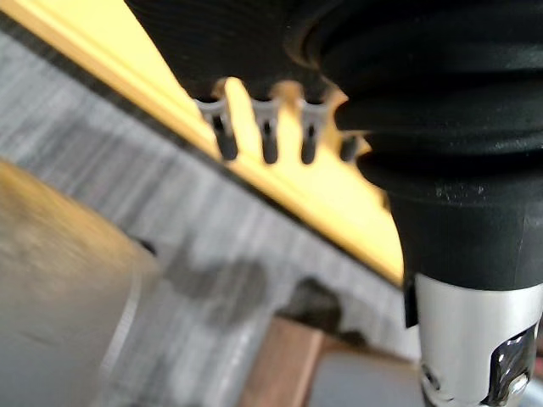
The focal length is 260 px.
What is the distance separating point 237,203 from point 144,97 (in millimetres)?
313

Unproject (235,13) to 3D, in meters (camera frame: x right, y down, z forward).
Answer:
(-0.010, -0.047, 0.061)

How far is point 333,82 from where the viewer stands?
0.07m

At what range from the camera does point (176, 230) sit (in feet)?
1.80

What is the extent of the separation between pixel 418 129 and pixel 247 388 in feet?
2.10

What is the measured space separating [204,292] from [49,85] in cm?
48.4

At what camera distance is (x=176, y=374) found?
20.33 inches

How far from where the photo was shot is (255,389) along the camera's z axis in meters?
0.53

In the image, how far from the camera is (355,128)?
62 millimetres

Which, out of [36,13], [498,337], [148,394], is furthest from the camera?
[148,394]

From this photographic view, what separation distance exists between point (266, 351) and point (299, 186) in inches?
14.45

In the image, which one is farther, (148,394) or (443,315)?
(148,394)

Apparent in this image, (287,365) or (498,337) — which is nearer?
(498,337)

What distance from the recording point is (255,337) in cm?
62.2

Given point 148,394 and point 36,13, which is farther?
point 148,394

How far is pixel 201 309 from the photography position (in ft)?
1.84

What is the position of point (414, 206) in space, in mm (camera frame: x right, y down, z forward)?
(32, -1, 60)

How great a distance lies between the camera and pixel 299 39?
0.200 feet

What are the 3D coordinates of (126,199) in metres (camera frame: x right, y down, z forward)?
(-0.296, -0.022, 0.502)

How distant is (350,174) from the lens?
0.57 metres

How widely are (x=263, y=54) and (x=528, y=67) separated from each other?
6.0 centimetres

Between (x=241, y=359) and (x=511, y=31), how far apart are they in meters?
0.68

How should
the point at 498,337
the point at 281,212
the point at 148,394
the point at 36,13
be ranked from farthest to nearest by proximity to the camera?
1. the point at 281,212
2. the point at 148,394
3. the point at 36,13
4. the point at 498,337
